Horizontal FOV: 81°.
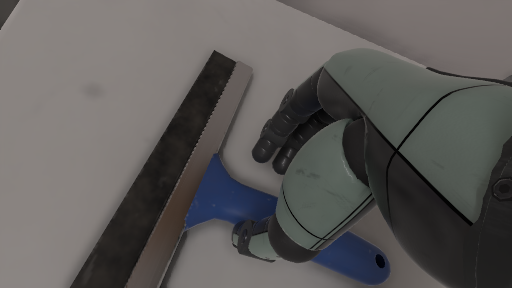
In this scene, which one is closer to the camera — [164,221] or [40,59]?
[164,221]

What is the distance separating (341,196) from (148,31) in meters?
0.223

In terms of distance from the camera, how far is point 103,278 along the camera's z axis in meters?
0.147

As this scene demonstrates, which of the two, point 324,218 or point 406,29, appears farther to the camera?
point 406,29

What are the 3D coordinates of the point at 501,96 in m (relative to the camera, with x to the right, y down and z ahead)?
(0.050, -0.010, 0.061)

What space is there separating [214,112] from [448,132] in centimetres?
17.7

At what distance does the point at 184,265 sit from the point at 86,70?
0.146m

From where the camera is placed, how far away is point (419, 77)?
3.19 inches

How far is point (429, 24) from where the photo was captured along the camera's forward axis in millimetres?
429

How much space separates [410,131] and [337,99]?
43 mm

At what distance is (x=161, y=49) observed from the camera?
24.4cm

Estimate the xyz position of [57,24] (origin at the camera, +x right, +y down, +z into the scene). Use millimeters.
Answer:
(-141, -85, 214)

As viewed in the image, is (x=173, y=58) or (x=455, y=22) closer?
(x=173, y=58)

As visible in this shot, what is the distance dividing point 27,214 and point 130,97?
94mm

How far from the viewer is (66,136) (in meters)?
0.179

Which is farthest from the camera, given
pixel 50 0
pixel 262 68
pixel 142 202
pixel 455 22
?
pixel 455 22

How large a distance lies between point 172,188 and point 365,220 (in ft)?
0.527

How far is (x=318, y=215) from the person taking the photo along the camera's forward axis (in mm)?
95

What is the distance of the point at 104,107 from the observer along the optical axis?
7.83 inches

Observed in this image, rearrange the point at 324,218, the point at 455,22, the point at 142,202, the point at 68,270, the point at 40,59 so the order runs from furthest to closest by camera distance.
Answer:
the point at 455,22 → the point at 40,59 → the point at 142,202 → the point at 68,270 → the point at 324,218

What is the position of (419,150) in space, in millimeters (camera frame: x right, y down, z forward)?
(35, 1, 64)

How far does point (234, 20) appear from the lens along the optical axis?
304 mm

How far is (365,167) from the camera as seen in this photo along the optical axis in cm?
8.2
